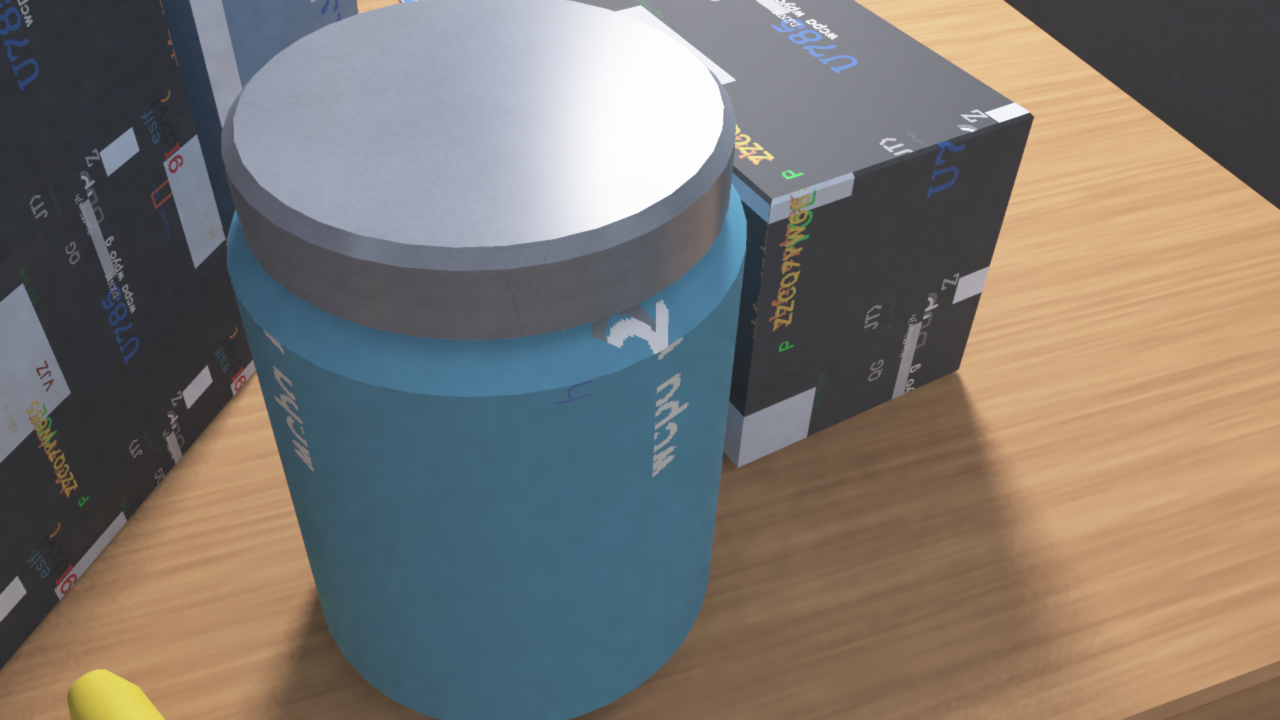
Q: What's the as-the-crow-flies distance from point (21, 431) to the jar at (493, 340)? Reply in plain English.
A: ~11.0 cm
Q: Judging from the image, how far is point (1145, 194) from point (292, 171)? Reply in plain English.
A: The distance is about 27.7 cm.
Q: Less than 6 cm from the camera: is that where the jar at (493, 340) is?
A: no
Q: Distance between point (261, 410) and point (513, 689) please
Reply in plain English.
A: They're about 10.8 cm apart.
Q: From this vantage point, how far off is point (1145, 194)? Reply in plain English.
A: About 34.1 cm from the camera.
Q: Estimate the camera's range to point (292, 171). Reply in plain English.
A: Estimated at 14.7 cm.
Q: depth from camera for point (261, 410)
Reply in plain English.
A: 26.6 cm, roughly.
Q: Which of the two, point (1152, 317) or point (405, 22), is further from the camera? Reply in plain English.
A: Point (1152, 317), it's more distant.
